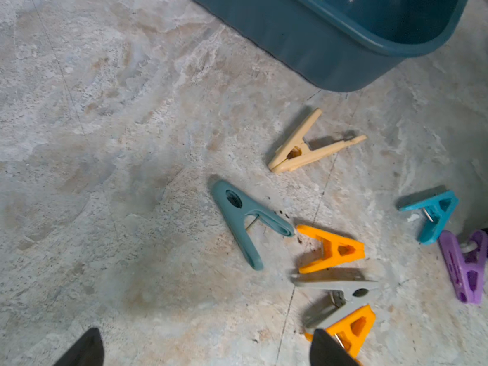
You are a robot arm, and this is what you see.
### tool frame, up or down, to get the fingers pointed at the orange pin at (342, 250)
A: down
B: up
A

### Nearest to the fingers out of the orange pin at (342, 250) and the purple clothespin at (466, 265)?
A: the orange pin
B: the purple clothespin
A

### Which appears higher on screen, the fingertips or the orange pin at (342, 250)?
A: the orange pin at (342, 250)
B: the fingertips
A

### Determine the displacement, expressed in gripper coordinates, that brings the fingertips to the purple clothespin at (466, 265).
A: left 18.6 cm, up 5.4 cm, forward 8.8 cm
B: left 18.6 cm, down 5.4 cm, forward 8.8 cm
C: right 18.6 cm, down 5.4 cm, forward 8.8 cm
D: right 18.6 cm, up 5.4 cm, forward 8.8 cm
C

